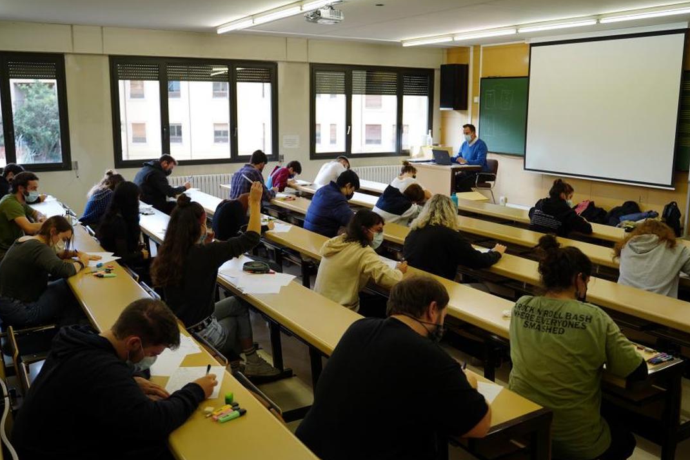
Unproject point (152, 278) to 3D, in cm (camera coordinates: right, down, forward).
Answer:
(-115, 29, 372)

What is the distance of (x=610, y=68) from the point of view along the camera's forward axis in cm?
939

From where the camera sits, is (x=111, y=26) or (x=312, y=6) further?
(x=111, y=26)

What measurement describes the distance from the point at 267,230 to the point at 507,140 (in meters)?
6.76

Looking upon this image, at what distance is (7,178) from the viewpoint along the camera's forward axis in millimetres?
6989

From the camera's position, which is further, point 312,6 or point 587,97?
point 587,97

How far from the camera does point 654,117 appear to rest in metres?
8.91

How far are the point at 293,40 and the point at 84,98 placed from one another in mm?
3686

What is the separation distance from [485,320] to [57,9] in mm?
6814

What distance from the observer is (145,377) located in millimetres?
2691

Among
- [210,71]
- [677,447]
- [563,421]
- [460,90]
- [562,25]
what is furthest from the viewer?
[460,90]

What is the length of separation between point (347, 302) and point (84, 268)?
199 cm

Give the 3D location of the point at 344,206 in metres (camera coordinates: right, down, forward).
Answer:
(0.00, -0.23, 6.14)

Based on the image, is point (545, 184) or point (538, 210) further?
point (545, 184)

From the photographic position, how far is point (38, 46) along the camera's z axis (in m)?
9.01

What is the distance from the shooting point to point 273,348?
4.54 meters

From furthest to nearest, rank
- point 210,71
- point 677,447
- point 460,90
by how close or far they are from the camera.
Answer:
point 460,90 → point 210,71 → point 677,447

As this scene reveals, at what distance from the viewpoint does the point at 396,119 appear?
1258 centimetres

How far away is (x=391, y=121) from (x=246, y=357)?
899cm

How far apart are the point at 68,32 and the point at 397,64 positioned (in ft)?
19.7

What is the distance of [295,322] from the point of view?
3.44 m

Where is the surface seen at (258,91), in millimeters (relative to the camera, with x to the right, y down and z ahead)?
(-1538, -2460, 11059)

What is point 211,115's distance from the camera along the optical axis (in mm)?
10742
